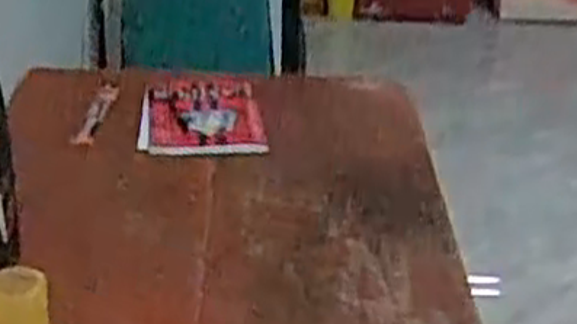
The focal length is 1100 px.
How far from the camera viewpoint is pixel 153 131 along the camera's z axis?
1.630 meters

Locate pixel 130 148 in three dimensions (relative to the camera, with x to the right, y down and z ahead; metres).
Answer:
(-0.248, -0.020, 1.719)

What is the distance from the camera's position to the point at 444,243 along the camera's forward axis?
1.279 metres

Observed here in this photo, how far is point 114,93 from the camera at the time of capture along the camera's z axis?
1.690m

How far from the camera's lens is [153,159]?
64.46 inches

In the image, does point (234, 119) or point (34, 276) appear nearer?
point (34, 276)

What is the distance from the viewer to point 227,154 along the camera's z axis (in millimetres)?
1618

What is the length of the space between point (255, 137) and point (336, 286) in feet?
1.532

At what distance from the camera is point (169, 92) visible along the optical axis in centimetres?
168.5

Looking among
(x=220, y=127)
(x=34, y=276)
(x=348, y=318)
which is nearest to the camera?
(x=34, y=276)

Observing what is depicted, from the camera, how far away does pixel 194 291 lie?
135.3 centimetres

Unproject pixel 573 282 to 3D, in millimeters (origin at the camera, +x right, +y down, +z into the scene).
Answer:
(636, 269, 2508)

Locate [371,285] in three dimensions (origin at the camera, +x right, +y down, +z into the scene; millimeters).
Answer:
(94, 140, 1264)

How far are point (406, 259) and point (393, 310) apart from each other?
0.062 meters

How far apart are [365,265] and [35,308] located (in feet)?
1.202

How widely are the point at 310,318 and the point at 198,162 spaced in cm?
44.3

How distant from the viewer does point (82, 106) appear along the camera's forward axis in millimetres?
1823

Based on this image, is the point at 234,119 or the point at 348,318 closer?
the point at 348,318

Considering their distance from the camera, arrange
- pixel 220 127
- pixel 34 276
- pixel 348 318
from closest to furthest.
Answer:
pixel 34 276, pixel 348 318, pixel 220 127

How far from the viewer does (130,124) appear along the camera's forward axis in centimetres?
171.2

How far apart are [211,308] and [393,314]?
219 millimetres

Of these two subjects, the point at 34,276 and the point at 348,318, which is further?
the point at 348,318

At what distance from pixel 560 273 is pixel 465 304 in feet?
4.298
